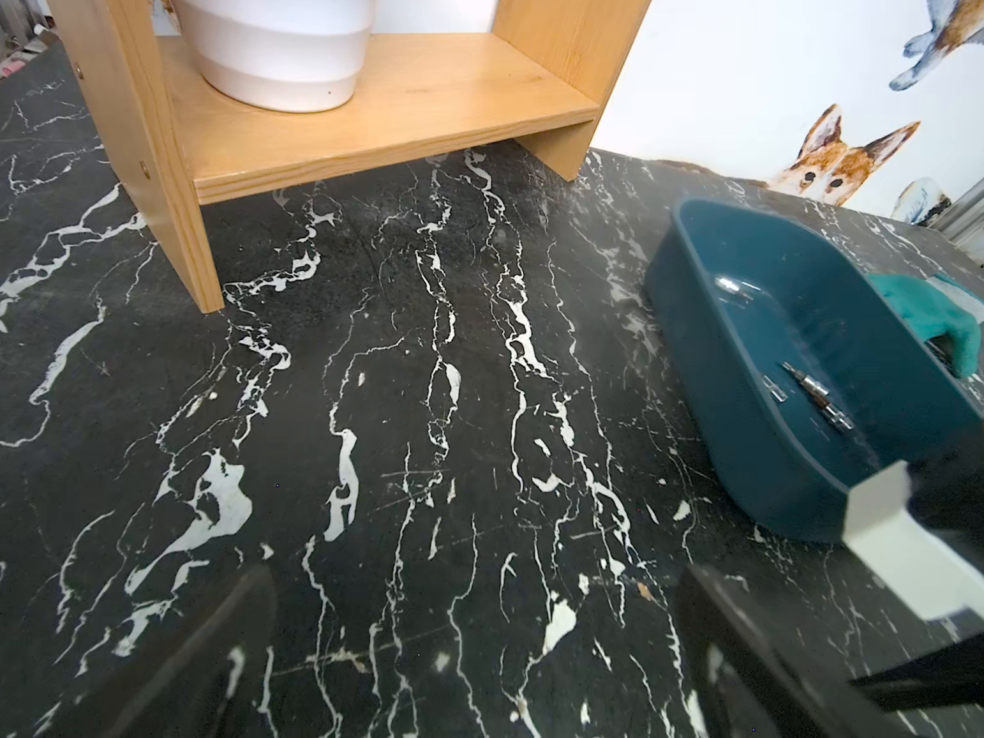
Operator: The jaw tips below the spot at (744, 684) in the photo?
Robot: No.
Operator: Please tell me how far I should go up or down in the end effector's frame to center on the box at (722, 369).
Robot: Down: 0.038 m.
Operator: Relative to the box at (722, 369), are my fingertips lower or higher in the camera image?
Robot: Lower.
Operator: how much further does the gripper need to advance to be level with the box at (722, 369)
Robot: Around 0.158 m.
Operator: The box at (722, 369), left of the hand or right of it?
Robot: Right.
